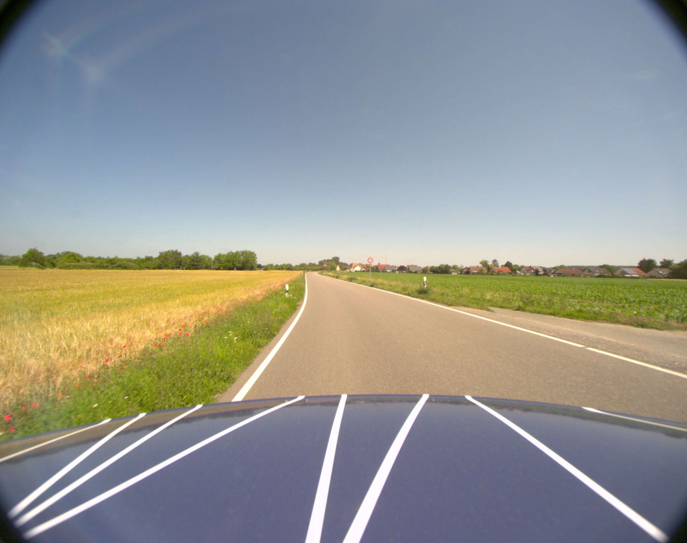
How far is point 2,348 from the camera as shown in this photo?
17.8ft

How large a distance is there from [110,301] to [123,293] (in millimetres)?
4885

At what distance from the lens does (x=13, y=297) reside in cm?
1251

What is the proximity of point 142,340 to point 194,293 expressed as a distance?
14109 millimetres

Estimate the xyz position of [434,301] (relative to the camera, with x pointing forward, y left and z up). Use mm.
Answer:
(11180, -4127, -1253)

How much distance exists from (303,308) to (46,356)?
7.65 metres

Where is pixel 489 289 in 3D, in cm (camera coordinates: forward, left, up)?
(2943, -1759, -191)

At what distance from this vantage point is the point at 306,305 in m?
12.4

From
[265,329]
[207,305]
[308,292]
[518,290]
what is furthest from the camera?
[518,290]

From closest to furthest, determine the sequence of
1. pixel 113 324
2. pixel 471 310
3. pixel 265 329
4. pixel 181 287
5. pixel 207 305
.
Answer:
pixel 265 329
pixel 113 324
pixel 471 310
pixel 207 305
pixel 181 287

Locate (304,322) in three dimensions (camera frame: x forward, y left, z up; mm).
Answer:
(8267, 1365, -1652)

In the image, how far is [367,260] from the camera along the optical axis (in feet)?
81.4

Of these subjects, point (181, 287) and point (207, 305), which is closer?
point (207, 305)

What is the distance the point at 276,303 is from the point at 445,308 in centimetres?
725

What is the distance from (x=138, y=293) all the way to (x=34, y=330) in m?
10.2

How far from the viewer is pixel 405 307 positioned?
10476 millimetres

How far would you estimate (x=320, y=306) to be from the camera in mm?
11843

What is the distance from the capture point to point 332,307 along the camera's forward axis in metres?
11.5

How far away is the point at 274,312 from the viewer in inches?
349

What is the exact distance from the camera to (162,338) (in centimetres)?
557

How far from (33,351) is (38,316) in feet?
19.9

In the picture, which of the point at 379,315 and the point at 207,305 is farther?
the point at 207,305

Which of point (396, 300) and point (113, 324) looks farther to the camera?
point (396, 300)
